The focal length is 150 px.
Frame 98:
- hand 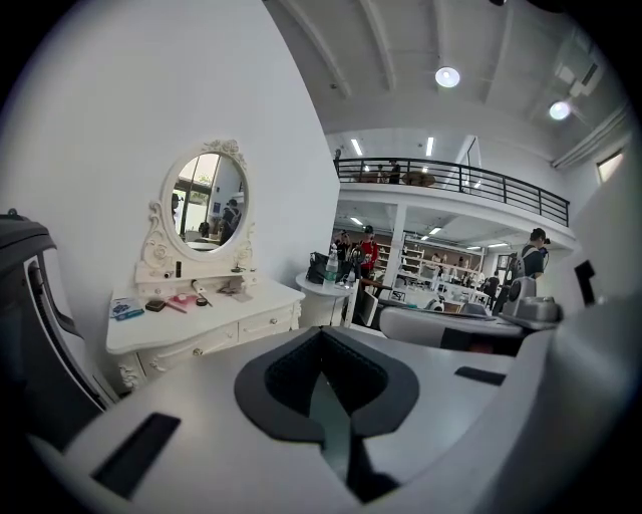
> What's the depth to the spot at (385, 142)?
3.91 meters
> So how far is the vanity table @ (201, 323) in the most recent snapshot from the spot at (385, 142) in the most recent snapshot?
5.81 meters
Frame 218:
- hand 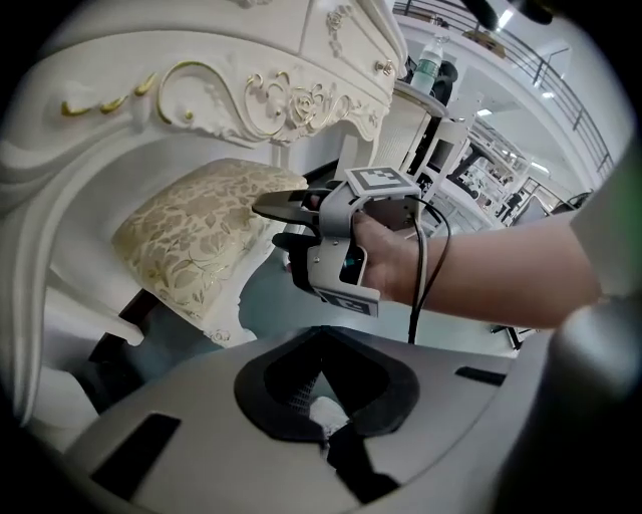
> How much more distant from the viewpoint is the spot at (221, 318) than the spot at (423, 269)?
0.03 meters
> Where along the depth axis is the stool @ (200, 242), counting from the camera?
0.15 meters
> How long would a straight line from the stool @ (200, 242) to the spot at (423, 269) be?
0.23 meters
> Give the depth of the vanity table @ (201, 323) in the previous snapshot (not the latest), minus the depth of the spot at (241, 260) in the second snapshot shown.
0.25 meters
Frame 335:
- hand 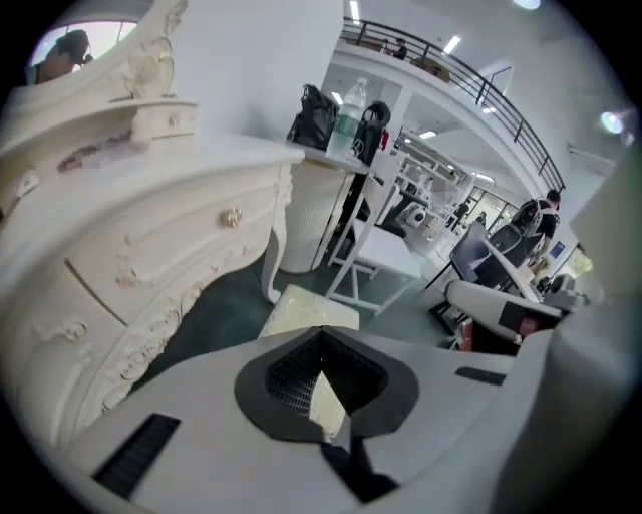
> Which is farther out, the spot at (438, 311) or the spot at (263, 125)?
the spot at (438, 311)
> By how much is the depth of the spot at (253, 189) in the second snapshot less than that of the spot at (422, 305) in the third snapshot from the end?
2.74 meters
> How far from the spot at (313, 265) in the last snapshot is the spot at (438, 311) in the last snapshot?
1.16 meters
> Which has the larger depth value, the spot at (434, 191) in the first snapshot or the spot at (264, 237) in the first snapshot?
the spot at (434, 191) in the first snapshot
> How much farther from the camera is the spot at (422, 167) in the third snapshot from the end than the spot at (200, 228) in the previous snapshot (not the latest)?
2.76 meters
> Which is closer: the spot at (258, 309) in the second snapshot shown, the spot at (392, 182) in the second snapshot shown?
the spot at (392, 182) in the second snapshot shown
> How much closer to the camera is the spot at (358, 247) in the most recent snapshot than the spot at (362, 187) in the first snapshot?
2.70 meters
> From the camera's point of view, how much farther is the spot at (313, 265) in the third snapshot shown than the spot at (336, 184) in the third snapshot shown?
0.39 meters
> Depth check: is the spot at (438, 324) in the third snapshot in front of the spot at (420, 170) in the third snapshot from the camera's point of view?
yes
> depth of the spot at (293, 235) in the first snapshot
1.39 meters
